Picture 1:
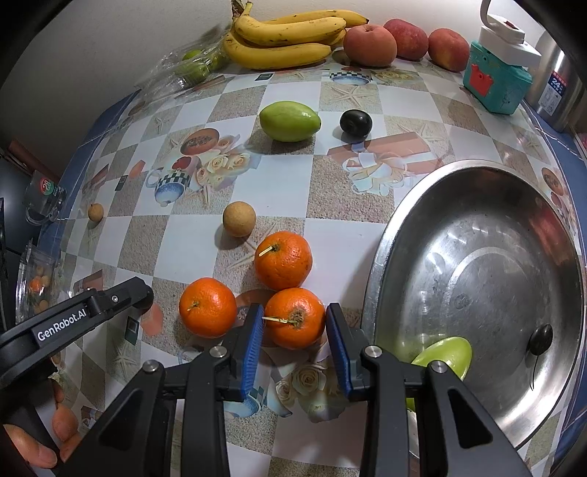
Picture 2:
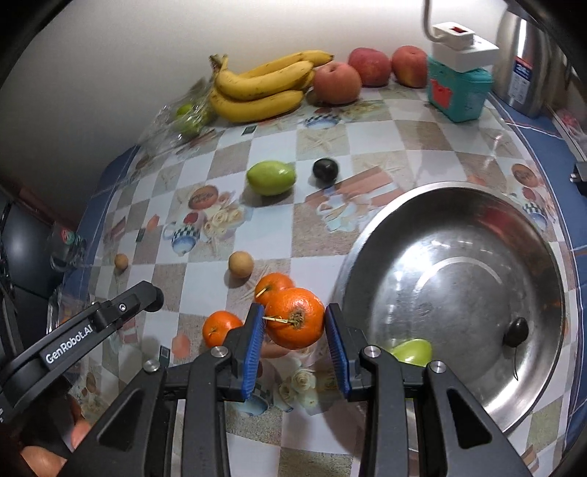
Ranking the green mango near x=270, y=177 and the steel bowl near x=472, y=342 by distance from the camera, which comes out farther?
green mango
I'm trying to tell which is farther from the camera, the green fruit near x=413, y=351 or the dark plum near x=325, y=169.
dark plum
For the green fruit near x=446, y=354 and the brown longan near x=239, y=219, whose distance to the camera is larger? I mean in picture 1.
brown longan
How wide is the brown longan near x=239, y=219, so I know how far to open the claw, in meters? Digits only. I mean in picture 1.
0.025
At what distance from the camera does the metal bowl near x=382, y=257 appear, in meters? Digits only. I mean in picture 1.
0.116
